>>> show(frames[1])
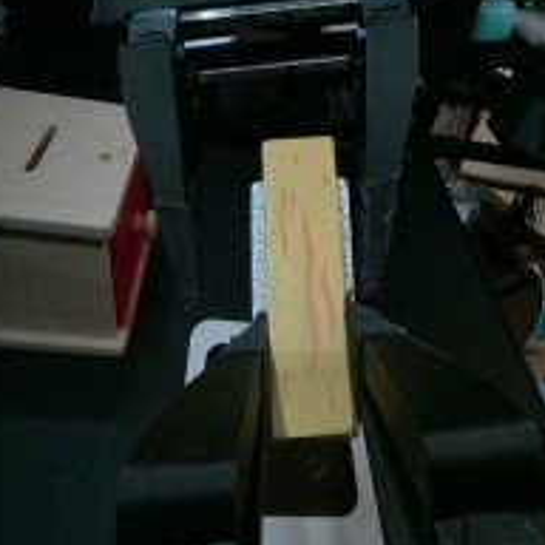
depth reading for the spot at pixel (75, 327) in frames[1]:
37.2cm
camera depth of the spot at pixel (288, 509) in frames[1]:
29.0cm
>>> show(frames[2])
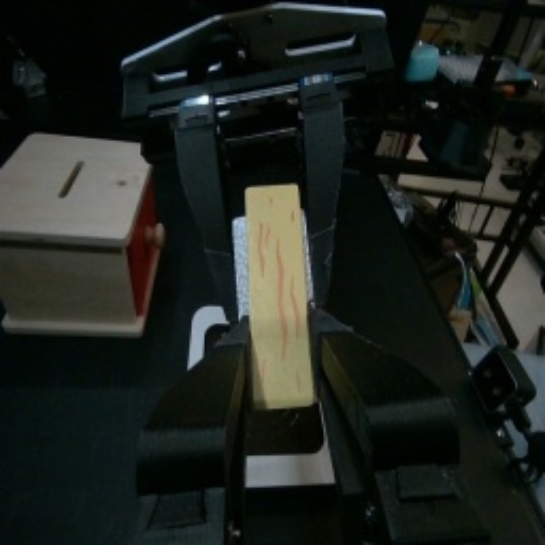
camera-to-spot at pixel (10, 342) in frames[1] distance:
37.0cm
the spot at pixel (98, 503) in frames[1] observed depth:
30.6cm
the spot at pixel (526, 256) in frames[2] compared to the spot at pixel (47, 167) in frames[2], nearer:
The spot at pixel (47, 167) in frames[2]
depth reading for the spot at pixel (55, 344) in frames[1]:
37.2cm
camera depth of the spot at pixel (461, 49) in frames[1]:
79.6cm
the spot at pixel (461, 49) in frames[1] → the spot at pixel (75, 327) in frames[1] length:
74.8cm
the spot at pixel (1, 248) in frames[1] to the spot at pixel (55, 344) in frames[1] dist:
7.2cm
